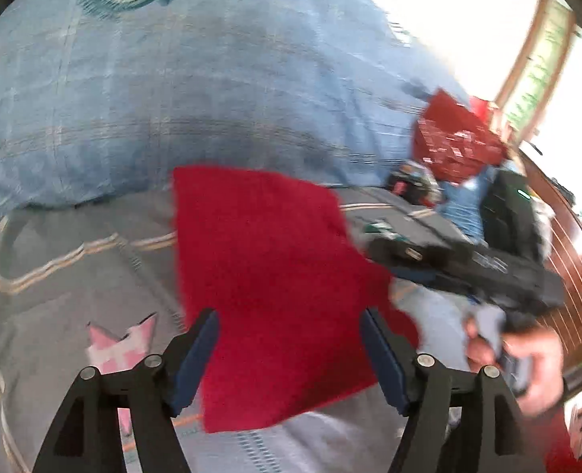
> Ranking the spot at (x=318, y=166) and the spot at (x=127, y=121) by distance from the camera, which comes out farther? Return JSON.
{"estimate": "spot at (x=318, y=166)"}
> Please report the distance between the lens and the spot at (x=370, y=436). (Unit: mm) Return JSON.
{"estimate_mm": 155}
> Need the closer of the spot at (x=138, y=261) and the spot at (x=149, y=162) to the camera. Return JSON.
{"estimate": "spot at (x=138, y=261)"}
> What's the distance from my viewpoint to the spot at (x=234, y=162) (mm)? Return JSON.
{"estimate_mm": 347}
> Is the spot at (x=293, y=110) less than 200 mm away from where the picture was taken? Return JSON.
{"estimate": false}
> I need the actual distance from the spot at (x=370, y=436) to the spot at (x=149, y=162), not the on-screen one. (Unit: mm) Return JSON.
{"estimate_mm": 411}
